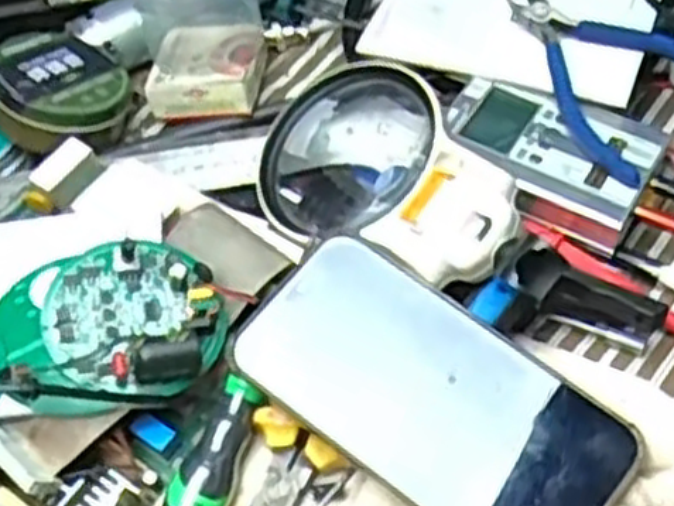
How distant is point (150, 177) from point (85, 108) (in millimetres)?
62

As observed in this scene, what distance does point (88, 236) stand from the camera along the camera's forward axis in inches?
18.18

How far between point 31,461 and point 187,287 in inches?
3.63

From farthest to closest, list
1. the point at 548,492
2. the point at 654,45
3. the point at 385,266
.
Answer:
the point at 654,45 → the point at 385,266 → the point at 548,492

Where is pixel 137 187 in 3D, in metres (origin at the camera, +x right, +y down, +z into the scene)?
(-0.091, -0.030, 0.482)

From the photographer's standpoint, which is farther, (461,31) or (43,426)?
(461,31)

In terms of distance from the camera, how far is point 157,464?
0.43m

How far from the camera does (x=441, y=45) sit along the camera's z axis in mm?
524

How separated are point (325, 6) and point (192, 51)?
8.0 cm

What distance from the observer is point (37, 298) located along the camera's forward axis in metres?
0.44

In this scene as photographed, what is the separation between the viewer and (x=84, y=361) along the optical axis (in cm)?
41.7

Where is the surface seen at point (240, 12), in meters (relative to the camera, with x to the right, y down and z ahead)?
(-0.050, -0.129, 0.561)

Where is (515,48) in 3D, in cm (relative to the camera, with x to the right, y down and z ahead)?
(8.9, -10.2, 50.4)

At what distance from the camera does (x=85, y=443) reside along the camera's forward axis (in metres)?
0.41

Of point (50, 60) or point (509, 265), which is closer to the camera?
point (509, 265)

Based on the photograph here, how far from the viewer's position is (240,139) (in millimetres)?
532

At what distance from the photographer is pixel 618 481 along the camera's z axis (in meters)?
0.38

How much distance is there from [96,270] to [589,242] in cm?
21.8

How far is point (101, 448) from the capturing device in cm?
42.2

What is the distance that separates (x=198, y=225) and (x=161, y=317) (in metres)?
0.05

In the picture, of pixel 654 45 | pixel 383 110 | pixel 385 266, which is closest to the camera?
pixel 385 266

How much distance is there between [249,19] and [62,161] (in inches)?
5.40

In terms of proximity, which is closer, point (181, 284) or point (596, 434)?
point (596, 434)
